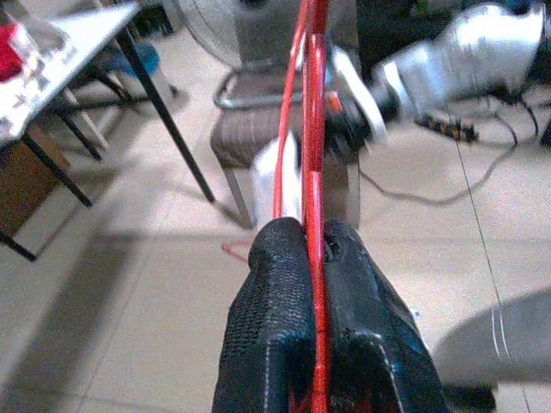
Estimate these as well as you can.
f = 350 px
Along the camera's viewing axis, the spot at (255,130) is 0.965 m out.
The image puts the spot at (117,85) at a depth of 1.013 m.
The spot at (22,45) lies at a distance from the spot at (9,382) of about 0.950 m.
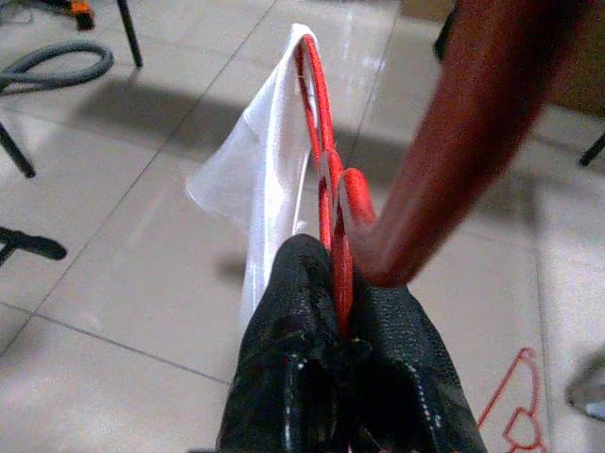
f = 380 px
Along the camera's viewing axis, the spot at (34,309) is 0.835 m out.
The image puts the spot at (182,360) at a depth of 0.801 m.
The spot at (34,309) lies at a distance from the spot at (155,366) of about 0.305 m.
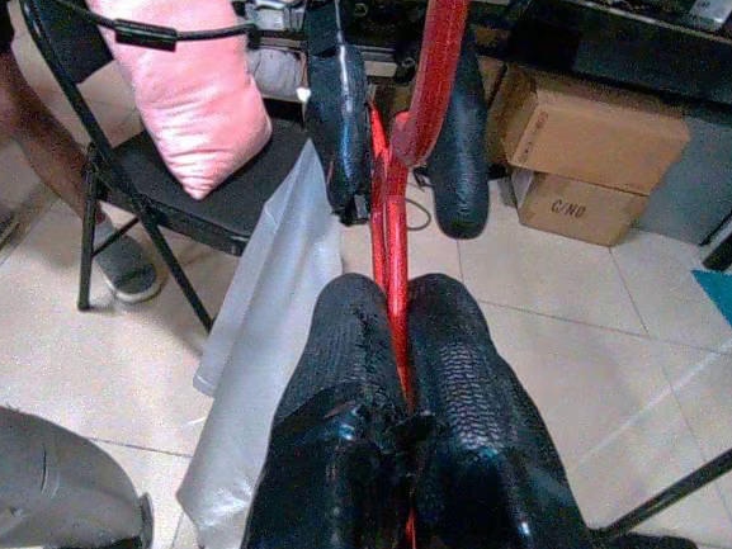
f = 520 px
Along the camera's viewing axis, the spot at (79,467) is 0.362 m out.
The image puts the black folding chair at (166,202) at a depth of 0.843 m.
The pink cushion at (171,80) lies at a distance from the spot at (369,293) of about 0.849 m.
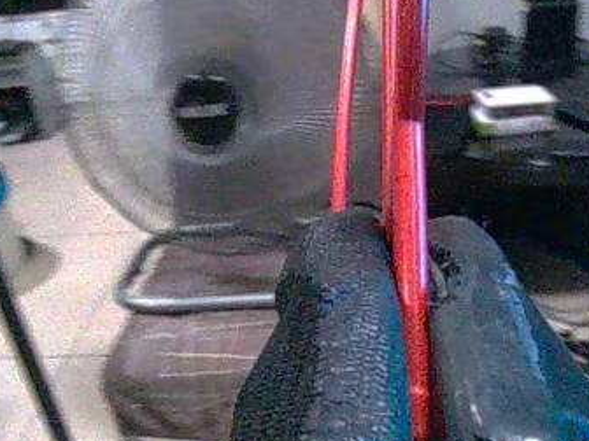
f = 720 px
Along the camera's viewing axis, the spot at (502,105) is 1.486 m out.
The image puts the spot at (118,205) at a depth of 1.039 m.
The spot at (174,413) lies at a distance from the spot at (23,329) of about 0.309 m.
